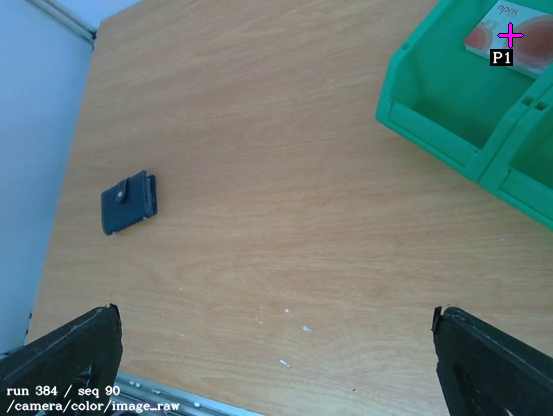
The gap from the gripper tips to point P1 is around 377 millimeters.
